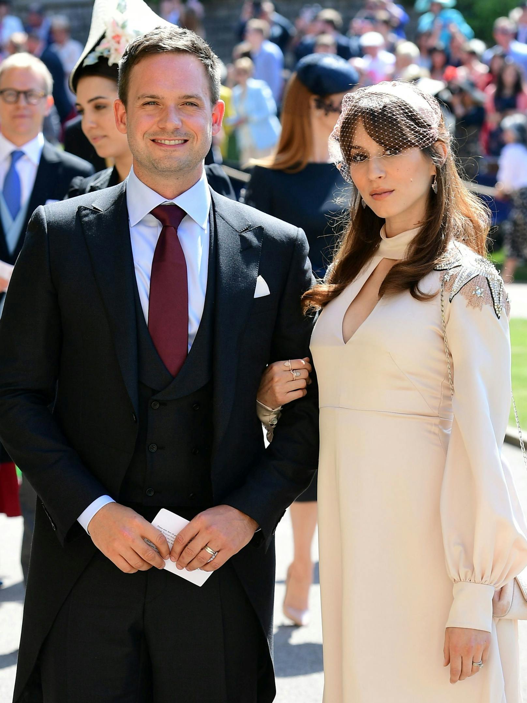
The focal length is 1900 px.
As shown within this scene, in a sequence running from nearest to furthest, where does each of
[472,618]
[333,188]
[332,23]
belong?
[472,618]
[333,188]
[332,23]

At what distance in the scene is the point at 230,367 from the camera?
517 centimetres

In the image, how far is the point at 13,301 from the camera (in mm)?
5160

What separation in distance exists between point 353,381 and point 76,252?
86 cm

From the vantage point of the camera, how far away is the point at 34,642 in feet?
17.0

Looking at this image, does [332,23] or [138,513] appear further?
[332,23]

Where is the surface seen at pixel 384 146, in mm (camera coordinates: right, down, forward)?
(351, -594, 5504)

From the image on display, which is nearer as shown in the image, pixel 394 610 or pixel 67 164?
pixel 394 610

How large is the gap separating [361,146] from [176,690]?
5.52ft

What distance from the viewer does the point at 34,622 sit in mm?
5219

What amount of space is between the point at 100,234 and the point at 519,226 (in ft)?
69.0

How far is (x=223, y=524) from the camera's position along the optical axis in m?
5.01

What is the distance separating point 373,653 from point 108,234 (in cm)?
138

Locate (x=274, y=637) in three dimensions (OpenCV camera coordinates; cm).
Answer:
(5, 131, 870)

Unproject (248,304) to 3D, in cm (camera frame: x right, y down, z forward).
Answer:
(-4, -13, 529)

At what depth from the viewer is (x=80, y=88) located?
27.7 ft

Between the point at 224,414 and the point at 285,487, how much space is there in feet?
1.04

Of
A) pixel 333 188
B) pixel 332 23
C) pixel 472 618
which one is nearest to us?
pixel 472 618

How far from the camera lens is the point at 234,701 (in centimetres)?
521

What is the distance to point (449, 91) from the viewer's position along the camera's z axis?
25.9 meters

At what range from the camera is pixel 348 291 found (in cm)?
573

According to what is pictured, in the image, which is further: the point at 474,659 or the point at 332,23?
the point at 332,23

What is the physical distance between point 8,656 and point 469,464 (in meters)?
3.91
